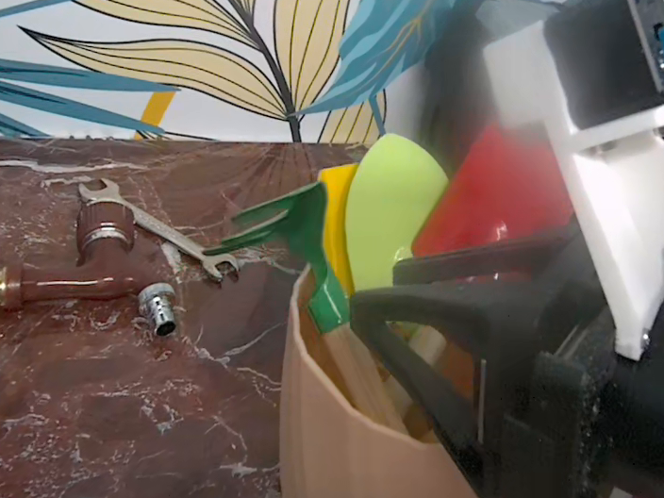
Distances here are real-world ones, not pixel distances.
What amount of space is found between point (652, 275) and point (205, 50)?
20.91 inches

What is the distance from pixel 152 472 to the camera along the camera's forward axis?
0.372 meters

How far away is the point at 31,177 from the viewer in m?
0.539

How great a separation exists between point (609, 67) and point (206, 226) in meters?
0.420

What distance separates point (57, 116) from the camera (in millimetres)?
613

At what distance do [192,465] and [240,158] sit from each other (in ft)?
1.028

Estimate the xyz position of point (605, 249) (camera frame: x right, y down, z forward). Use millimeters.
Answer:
(74, 0, 164)

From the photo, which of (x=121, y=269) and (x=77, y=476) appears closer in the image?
(x=77, y=476)

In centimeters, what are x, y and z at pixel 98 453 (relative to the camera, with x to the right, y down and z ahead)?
(-12.2, 9.9, 37.6)

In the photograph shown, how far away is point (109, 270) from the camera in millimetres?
447

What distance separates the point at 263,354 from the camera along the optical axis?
1.469ft

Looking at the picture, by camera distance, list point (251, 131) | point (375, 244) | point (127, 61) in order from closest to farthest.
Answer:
1. point (375, 244)
2. point (127, 61)
3. point (251, 131)

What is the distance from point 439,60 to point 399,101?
0.094 metres

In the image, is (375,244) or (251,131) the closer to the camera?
(375,244)

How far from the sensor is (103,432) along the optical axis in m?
0.385

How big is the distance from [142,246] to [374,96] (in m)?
0.325

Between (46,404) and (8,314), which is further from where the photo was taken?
(8,314)

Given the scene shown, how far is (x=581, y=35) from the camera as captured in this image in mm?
154

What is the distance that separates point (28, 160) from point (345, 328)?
0.371 m

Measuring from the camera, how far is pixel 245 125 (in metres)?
0.683

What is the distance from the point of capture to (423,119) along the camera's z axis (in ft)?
2.295

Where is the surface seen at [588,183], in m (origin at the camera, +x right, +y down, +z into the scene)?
(0.070, -0.017, 0.165)

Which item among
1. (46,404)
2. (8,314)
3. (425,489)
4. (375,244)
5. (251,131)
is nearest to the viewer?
(425,489)
